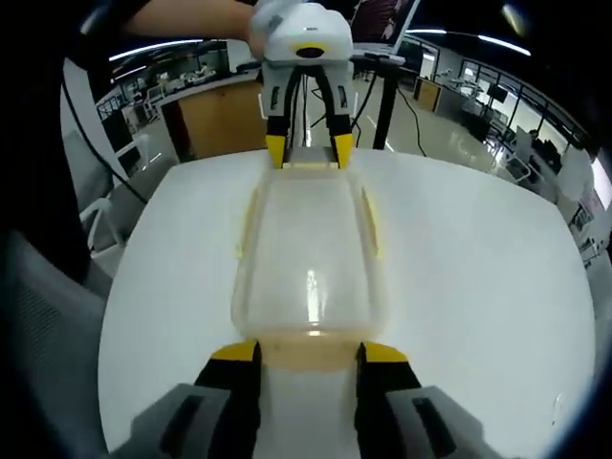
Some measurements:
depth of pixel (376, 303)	13.3 cm.
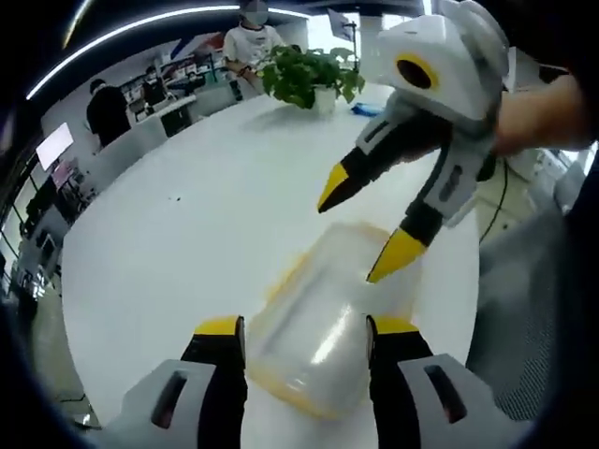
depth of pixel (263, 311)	22.0 cm.
